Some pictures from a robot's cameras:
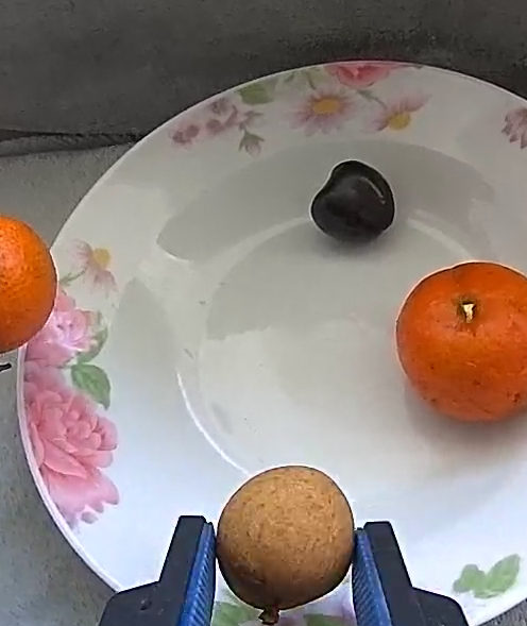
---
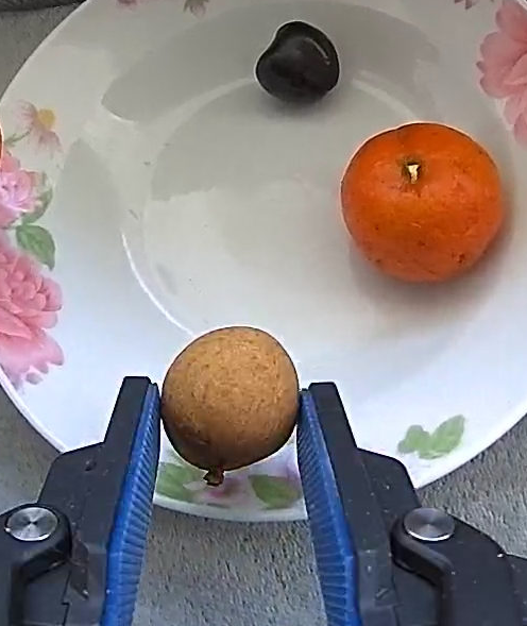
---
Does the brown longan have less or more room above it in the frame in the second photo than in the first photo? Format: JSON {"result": "less"}
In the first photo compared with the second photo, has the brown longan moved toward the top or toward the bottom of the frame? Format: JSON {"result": "toward the bottom"}
